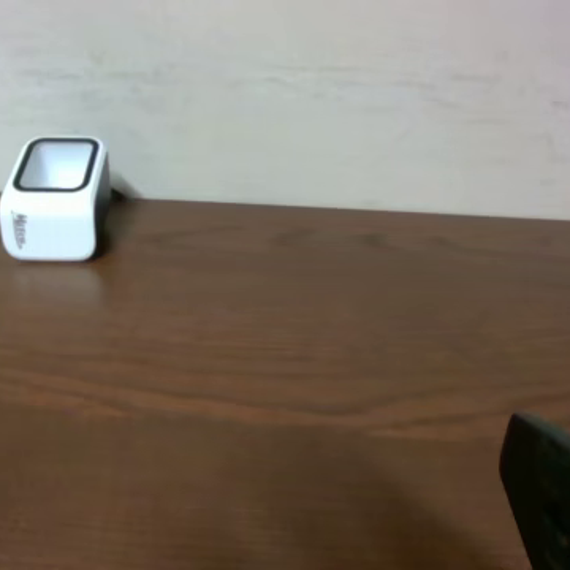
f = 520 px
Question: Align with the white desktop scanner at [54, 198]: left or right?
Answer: From what I can see, left.

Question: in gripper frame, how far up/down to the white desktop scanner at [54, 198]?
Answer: Go 52 mm down.

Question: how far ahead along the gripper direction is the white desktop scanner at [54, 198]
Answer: About 380 mm along the axis.

